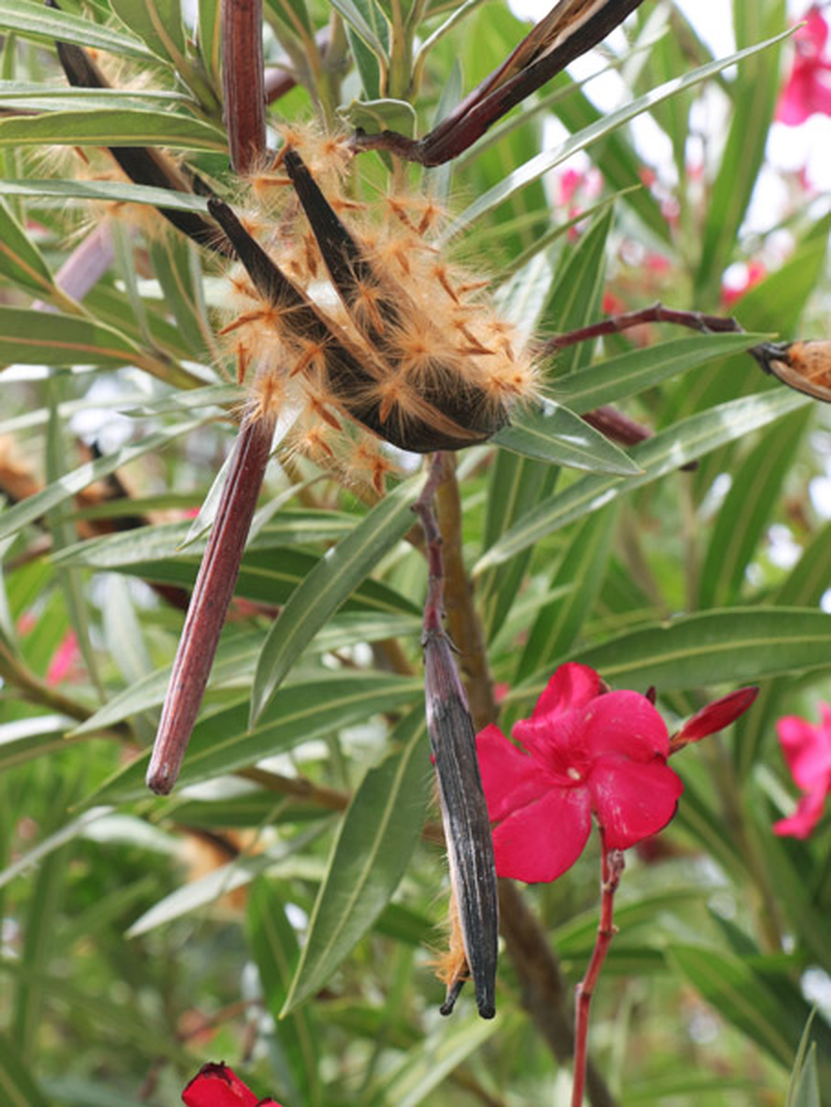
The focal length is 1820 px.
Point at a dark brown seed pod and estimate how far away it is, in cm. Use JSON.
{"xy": [343, 357], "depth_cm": 37.2}
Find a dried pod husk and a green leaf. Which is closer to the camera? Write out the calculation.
Dried pod husk: pixel (465, 823), depth ≈ 36.3 cm
Green leaf: pixel (593, 138), depth ≈ 41.1 cm
Depths: 36.3 < 41.1
Closer to the camera: dried pod husk
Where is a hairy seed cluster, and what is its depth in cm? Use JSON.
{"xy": [360, 318], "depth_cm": 37.1}
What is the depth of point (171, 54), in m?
0.43
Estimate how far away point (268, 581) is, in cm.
55.8
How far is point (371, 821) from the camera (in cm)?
51.6
